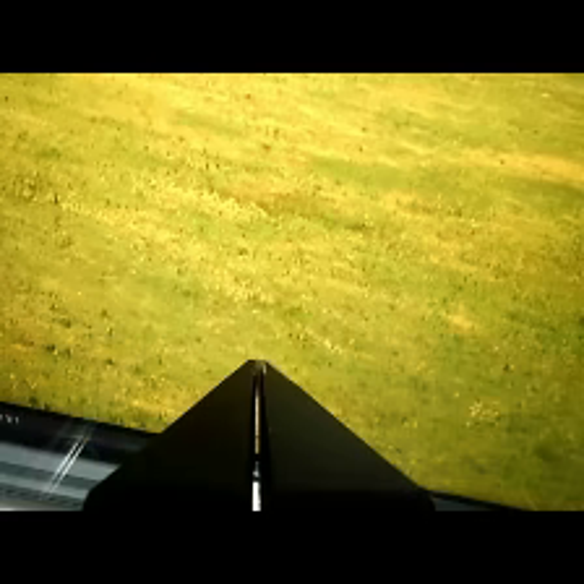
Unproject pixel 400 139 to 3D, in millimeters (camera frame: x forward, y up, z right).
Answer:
(270, 83, 66)

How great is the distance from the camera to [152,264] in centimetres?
28.9

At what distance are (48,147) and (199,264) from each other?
0.288 ft

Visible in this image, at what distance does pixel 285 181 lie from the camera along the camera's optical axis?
10.89 inches

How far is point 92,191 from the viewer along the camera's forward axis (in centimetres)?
28.1

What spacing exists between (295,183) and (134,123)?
7.9 cm

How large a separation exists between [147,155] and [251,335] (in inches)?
3.89

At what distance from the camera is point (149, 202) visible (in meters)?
0.281

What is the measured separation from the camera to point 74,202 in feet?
0.928

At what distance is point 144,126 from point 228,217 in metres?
0.056

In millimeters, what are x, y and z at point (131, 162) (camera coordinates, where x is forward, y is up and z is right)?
(277, 75, -56)

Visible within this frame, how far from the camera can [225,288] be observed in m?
0.291

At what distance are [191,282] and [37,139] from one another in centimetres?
9.6

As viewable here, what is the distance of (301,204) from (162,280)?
0.076 metres

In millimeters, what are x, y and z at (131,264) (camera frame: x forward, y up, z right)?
(290, 29, -59)

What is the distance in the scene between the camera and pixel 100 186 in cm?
28.0

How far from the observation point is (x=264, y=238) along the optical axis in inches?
11.18

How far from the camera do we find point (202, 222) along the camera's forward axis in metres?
0.283
